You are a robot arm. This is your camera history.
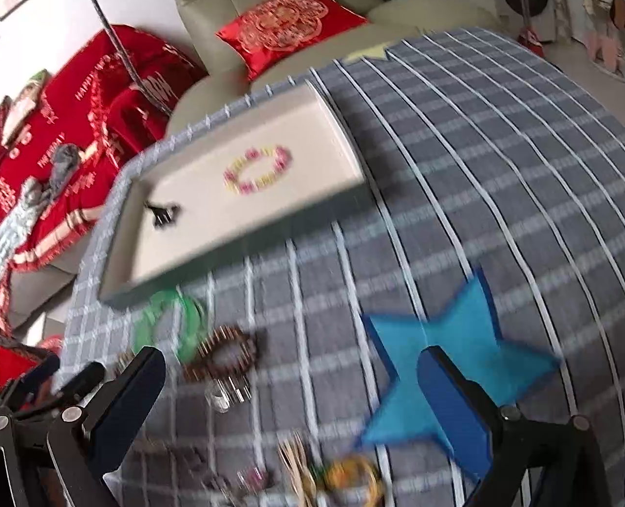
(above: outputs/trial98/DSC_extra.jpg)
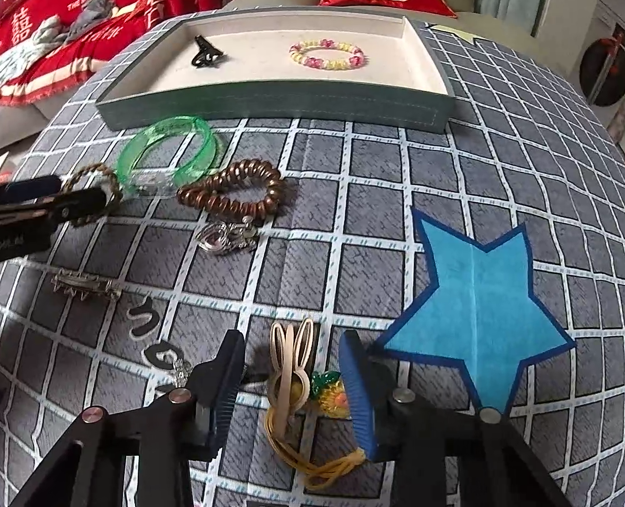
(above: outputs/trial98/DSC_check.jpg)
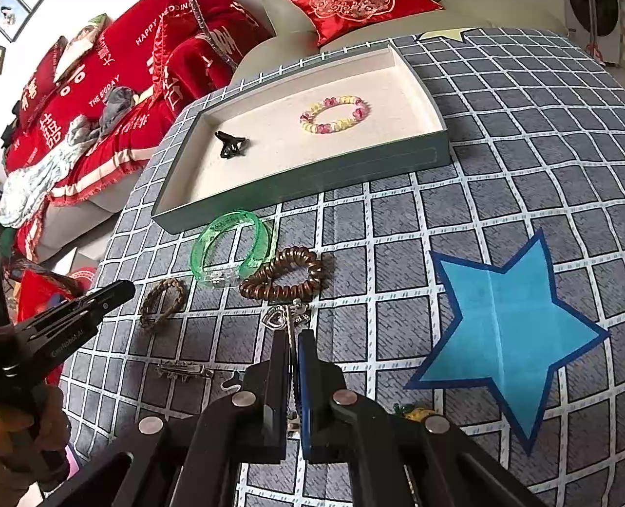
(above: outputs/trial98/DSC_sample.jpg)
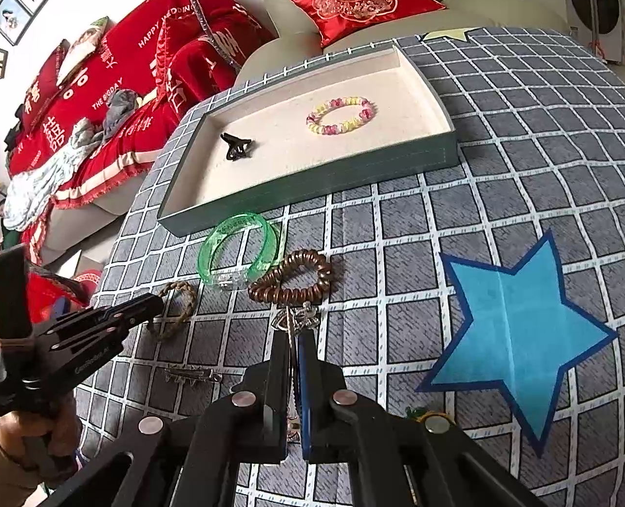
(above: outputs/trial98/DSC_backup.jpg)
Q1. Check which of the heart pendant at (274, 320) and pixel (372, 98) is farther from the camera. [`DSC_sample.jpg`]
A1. Pixel (372, 98).

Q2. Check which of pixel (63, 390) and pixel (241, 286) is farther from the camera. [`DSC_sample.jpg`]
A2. Pixel (63, 390).

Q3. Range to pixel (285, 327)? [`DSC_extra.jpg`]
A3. 7.9 inches.

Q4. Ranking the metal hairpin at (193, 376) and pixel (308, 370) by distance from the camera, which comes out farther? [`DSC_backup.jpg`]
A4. The metal hairpin at (193, 376).

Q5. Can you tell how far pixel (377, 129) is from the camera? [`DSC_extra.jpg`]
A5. 10.9 inches.

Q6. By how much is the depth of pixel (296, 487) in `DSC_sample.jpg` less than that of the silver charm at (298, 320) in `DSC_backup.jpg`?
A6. 2.3 inches.

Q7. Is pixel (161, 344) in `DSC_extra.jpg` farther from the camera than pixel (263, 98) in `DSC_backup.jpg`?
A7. Nope.

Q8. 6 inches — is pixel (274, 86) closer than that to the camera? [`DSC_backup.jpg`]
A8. Nope.

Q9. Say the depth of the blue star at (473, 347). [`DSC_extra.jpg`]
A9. 5.9 inches.

